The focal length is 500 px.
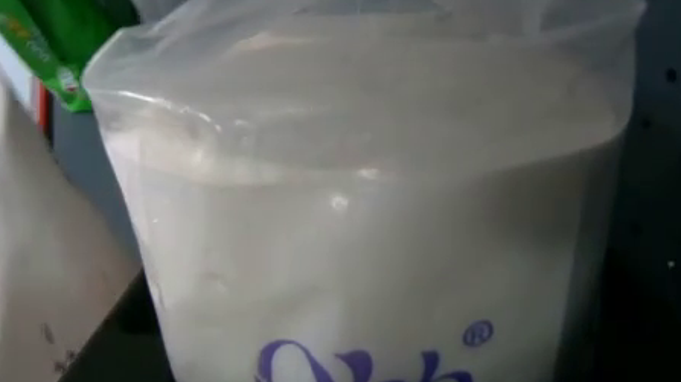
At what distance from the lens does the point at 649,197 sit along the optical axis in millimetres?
237

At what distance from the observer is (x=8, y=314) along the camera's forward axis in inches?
4.16

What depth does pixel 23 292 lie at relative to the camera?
113mm

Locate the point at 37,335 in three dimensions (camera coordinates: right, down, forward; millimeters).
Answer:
(-69, 33, 112)

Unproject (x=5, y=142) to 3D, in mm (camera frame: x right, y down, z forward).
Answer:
(-93, -14, 137)

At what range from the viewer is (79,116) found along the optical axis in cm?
39.2

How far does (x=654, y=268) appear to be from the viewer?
24.1 centimetres

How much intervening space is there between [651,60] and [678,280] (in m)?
0.101

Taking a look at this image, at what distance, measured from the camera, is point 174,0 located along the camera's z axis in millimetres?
495

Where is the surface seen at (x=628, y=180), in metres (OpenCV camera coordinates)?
(0.139, -0.005, 0.245)

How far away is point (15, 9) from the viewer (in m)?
0.318

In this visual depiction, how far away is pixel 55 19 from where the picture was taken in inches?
13.01

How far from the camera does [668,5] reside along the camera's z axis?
0.702ft
